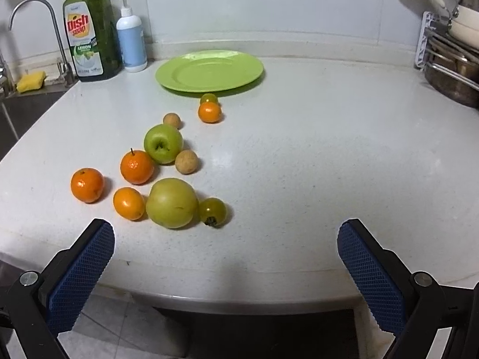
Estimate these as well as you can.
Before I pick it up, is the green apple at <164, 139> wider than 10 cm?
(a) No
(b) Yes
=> (a) No
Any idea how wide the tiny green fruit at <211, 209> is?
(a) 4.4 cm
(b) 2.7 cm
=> (b) 2.7 cm
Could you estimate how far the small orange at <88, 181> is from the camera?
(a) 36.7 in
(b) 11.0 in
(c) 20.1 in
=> (b) 11.0 in
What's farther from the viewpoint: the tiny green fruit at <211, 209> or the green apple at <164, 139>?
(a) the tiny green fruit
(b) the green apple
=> (b) the green apple
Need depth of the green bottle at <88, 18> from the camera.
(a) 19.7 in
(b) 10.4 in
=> (a) 19.7 in
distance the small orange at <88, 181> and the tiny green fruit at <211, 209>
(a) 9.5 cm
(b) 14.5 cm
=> (b) 14.5 cm
